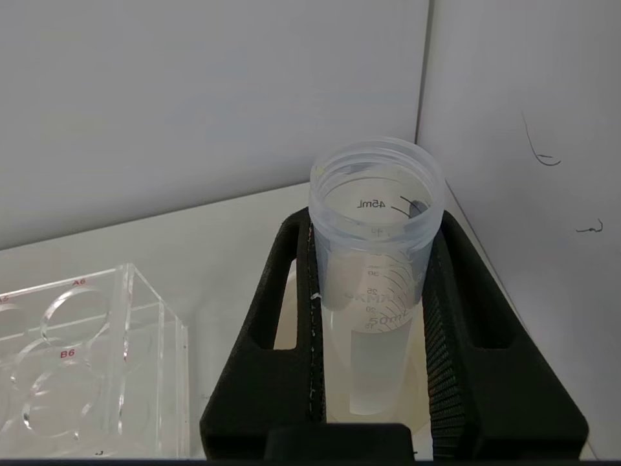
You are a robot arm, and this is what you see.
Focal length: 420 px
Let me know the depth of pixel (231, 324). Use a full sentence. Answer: Along the camera's viewing axis, pixel (231, 324) is 10.4 inches out.
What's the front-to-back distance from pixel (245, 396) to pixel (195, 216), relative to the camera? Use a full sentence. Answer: Compared with pixel (245, 396), pixel (195, 216) is farther from the lens by 9.8 inches.
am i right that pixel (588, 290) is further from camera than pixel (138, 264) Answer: No
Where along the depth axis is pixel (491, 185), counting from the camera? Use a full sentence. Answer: In this image, the depth of pixel (491, 185) is roughly 9.2 inches.
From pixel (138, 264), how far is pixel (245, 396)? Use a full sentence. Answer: The estimated distance from pixel (245, 396) to pixel (138, 264) is 9.7 inches.
